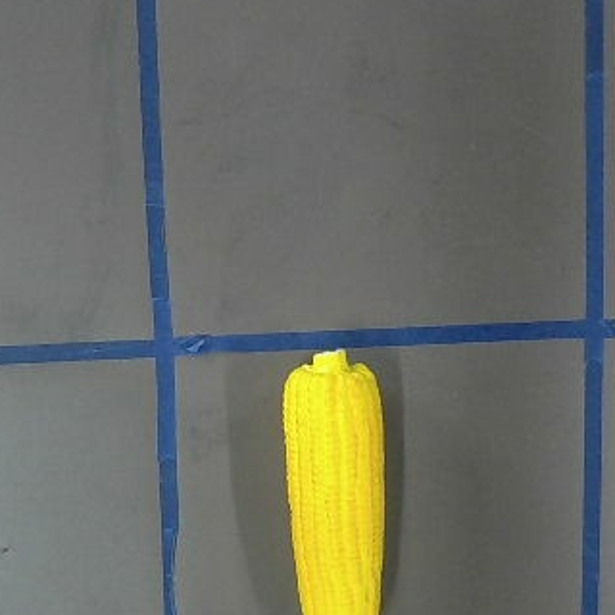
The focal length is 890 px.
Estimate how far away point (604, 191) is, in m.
0.478
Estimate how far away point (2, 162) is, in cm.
47.0
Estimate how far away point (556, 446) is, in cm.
49.5
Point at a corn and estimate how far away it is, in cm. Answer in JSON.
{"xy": [331, 398], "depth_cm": 44.7}
